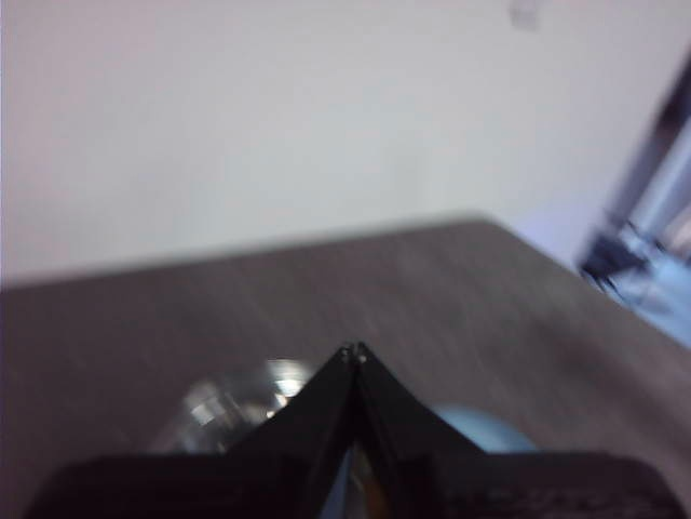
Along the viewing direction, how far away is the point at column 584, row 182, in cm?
approx. 128.0 centimetres
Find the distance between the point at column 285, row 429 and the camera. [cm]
approx. 8.6 centimetres
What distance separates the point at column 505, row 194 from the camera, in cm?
approx. 116.3 centimetres
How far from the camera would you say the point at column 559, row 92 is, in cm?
approx. 104.4 centimetres
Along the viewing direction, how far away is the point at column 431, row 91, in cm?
approx. 89.3 centimetres
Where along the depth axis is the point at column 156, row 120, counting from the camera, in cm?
approx. 69.9 centimetres
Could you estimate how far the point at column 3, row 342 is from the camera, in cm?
approx. 60.2 centimetres
